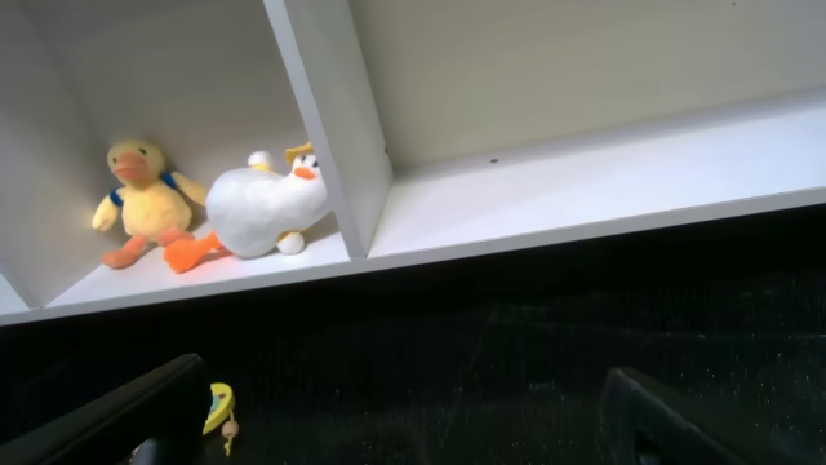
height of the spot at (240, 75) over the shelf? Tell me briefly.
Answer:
Its height is 13.9 cm.
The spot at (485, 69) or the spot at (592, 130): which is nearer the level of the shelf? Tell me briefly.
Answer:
The spot at (592, 130) is lower.
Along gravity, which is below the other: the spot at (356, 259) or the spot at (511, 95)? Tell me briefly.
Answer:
It's the spot at (356, 259).
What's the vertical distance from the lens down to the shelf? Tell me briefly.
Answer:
The camera is at 15.4 cm.
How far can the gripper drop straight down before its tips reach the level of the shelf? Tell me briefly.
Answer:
I'd estimate 8.2 cm.
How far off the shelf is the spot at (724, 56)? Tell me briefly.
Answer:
Its height is 4.8 cm.
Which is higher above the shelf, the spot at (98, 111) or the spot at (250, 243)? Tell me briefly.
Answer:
It's the spot at (98, 111).
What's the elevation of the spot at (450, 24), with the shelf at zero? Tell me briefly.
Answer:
It's 13.8 cm up.
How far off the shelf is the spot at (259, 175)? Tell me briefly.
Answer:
It's 6.5 cm up.
